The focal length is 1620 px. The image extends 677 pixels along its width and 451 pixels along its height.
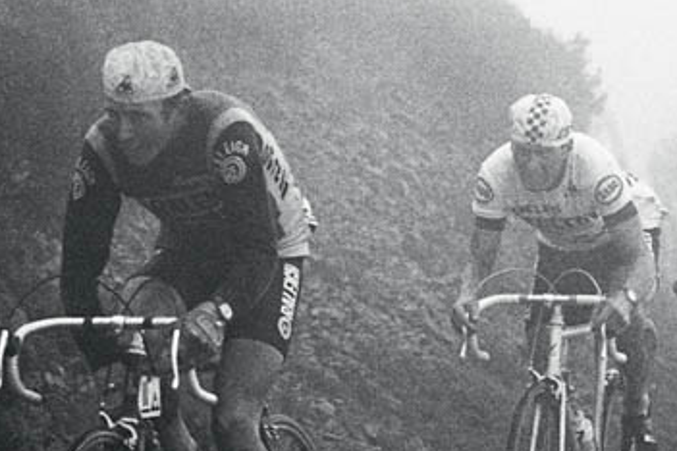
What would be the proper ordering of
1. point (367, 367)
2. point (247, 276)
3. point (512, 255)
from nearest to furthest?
point (247, 276), point (367, 367), point (512, 255)

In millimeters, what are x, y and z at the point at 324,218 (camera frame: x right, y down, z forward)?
(-140, -68, 16701)

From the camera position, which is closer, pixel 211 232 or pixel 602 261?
pixel 211 232

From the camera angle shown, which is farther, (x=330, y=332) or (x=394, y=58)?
(x=394, y=58)

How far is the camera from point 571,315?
9016 millimetres

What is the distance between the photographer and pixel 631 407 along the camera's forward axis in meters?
9.04

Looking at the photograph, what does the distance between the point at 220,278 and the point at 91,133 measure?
0.79 metres

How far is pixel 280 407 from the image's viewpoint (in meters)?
12.1

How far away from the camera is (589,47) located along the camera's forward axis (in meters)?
27.1

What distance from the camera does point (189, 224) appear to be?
252 inches

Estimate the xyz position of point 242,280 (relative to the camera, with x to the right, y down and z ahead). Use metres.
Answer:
(-0.37, 0.21, 6.19)

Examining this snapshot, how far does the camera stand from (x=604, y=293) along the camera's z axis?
8918 mm

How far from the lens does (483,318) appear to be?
16.7m

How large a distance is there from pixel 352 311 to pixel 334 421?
2.42 metres

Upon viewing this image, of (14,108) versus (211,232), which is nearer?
(211,232)

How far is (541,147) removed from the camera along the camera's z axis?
836cm

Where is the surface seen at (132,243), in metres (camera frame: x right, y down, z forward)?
(-1.68, 0.15, 13.22)

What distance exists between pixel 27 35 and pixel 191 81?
3564 millimetres

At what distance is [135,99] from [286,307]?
106 cm

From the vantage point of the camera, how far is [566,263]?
915cm

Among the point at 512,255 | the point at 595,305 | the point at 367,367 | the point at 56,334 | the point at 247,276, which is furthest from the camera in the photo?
the point at 512,255

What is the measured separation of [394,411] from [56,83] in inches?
148

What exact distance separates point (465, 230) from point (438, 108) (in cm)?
300
